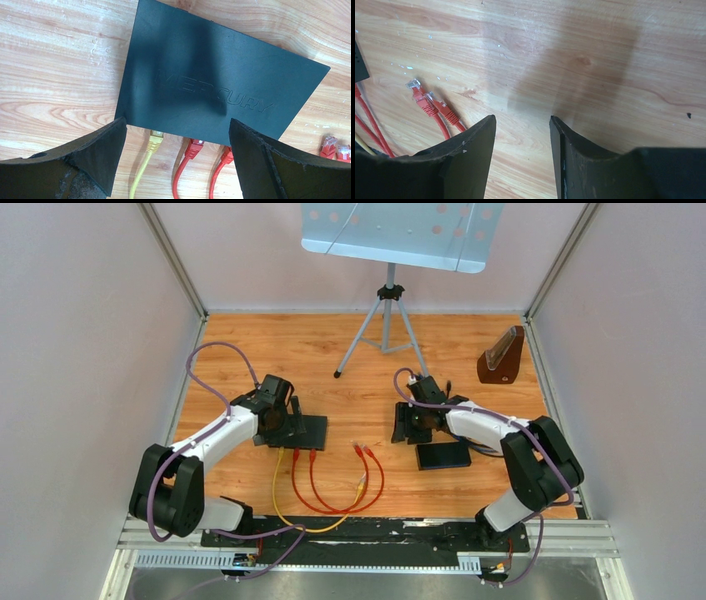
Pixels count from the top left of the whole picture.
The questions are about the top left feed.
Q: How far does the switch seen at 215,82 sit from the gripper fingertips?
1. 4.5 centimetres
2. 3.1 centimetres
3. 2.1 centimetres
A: 1
